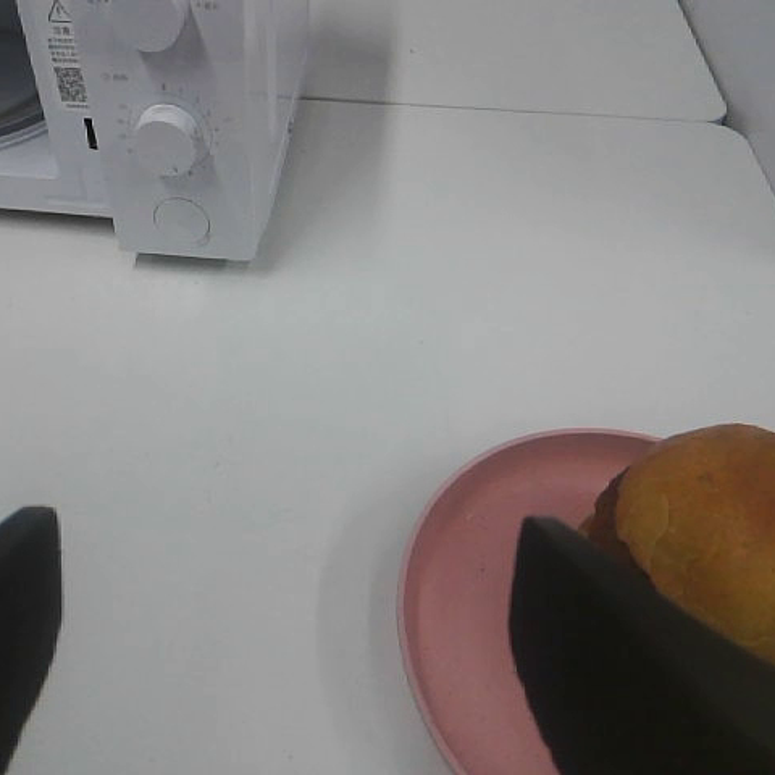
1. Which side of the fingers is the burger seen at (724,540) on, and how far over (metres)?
Something like 0.133 metres to the right.
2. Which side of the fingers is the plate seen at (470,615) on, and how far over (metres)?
Something like 0.076 metres to the right.
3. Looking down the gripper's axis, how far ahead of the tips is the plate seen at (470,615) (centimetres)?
Estimated 19.6 centimetres.
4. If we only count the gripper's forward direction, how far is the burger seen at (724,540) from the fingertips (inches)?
4.8 inches ahead.
